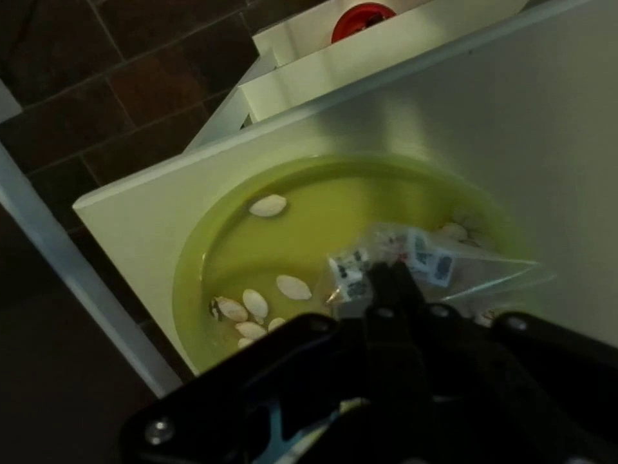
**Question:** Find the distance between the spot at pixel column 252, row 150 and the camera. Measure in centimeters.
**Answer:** 22.1 cm

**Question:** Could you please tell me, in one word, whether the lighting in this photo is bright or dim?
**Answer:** Dim

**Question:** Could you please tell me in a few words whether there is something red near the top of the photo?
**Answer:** Yes, there is.

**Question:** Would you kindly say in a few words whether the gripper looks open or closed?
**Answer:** It appears closed.

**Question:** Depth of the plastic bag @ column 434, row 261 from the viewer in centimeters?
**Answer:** 18.6 cm

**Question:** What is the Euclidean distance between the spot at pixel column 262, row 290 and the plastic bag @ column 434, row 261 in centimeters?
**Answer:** 10.2 cm

